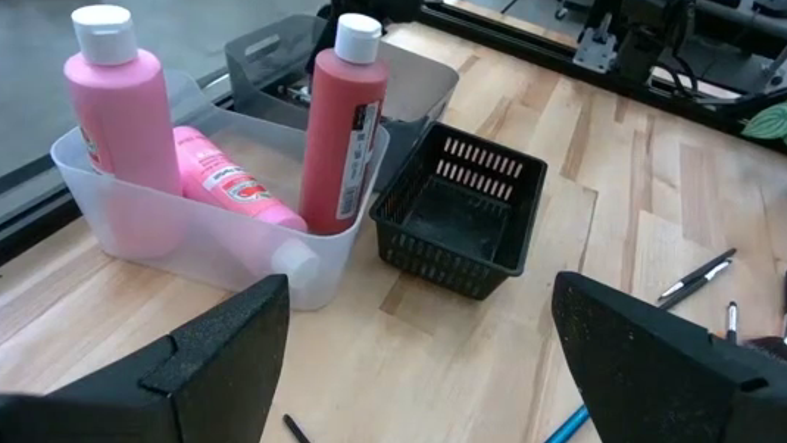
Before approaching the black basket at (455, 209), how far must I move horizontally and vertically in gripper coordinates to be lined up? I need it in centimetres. Right by 5.9 centimetres and down by 9.5 centimetres
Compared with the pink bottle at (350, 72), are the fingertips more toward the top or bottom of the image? Bottom
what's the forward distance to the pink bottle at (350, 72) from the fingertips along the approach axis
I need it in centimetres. 21.3 centimetres
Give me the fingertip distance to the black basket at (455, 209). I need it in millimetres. 336 millimetres
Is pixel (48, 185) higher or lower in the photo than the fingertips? Higher
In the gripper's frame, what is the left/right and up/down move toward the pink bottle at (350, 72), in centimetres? Left by 2.9 centimetres and up by 3.4 centimetres
